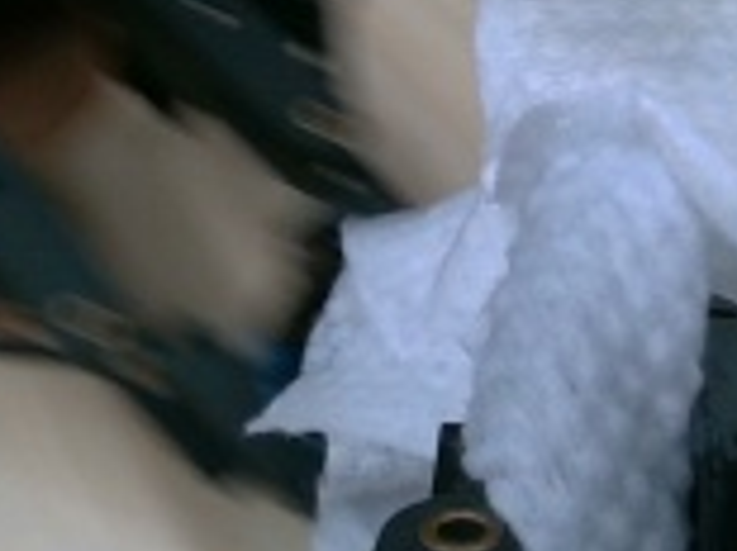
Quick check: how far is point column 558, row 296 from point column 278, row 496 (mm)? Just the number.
66

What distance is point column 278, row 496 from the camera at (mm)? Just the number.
137

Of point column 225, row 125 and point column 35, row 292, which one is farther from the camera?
point column 225, row 125

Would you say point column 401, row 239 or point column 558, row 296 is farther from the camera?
point column 401, row 239

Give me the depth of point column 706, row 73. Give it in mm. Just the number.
100

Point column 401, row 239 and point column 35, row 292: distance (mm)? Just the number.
47

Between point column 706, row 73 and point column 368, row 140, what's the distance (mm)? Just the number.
149

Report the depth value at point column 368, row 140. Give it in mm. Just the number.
245

